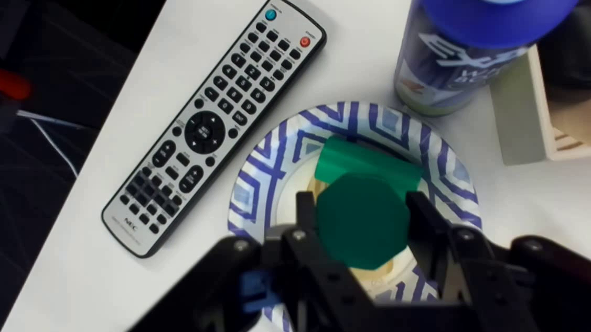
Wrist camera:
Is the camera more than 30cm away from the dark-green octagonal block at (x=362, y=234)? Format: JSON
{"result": false}
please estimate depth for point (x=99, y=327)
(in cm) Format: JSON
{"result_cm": 29.4}
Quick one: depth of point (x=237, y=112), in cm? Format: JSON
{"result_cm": 26.3}
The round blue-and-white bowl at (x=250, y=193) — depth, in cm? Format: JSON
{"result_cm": 24.6}
